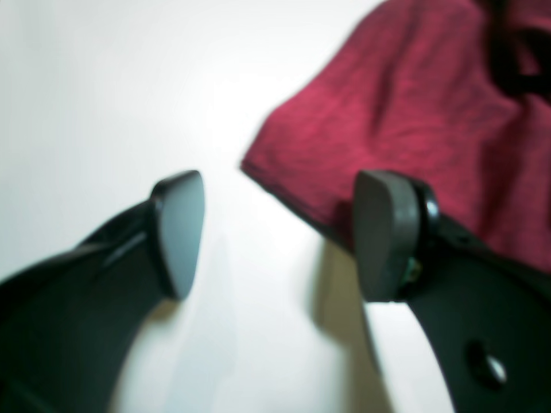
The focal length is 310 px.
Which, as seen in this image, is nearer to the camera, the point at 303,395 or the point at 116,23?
the point at 303,395

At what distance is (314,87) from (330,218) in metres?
0.067

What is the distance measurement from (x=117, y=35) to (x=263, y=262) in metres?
0.144

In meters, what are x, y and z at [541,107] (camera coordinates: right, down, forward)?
(0.120, -0.045, 0.137)

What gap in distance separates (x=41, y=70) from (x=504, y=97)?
229 millimetres

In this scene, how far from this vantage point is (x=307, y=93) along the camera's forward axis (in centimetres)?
14.9

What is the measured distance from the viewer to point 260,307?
11.8 centimetres

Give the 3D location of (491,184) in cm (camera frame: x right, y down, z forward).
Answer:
(9.2, -0.9, 13.0)

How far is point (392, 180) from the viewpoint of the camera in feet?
0.274

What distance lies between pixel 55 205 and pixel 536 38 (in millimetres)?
226

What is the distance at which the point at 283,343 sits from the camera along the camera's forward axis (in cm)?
11.3

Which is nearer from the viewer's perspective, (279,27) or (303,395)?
(303,395)

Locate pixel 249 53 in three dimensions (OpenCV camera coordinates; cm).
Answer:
(-1.3, -7.8, 15.9)

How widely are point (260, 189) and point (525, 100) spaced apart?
0.421 ft

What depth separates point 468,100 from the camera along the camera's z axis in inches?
5.72

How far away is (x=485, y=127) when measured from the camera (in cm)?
14.0

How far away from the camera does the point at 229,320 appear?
116 millimetres

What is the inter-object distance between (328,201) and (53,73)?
15.3cm

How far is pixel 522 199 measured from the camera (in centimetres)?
12.3

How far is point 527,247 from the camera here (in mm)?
118

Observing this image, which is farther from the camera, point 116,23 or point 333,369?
point 116,23
